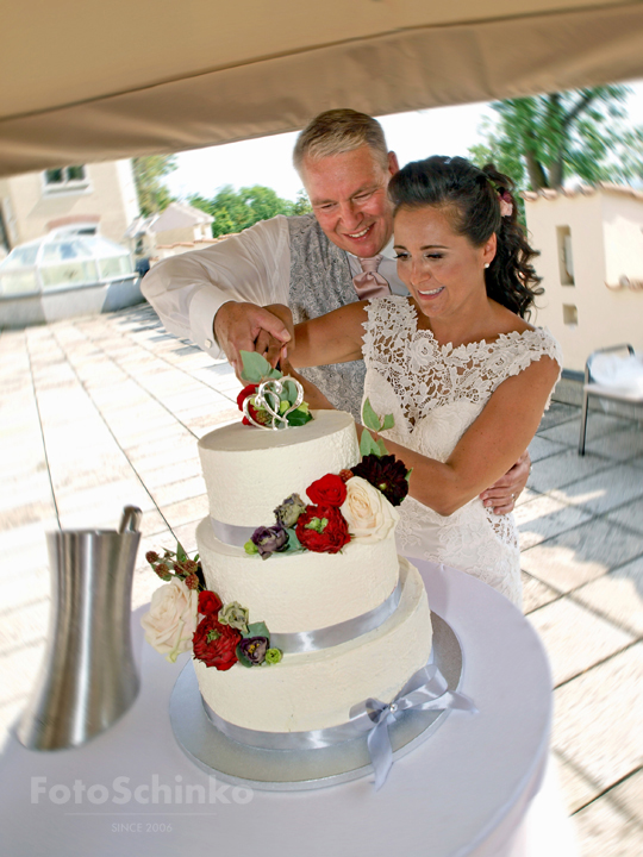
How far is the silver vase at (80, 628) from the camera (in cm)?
98.8
